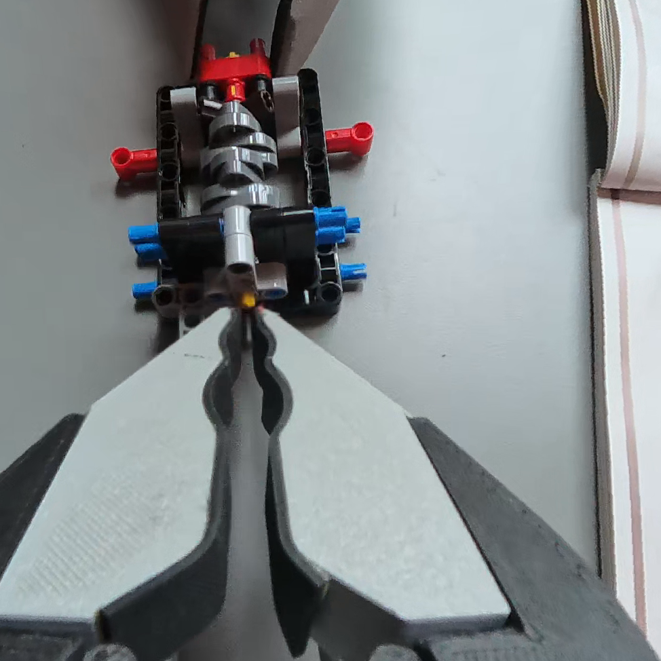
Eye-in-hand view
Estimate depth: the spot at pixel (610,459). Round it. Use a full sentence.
By my estimate, the spot at pixel (610,459) is 6 inches from the camera.

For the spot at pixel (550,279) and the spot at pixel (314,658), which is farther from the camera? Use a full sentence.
Of the pair the spot at pixel (550,279) and the spot at pixel (314,658), the one farther out is the spot at pixel (550,279).

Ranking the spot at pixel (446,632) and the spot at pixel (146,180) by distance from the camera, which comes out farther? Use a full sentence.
Of the spot at pixel (446,632) and the spot at pixel (146,180), the camera is farther from the spot at pixel (146,180).

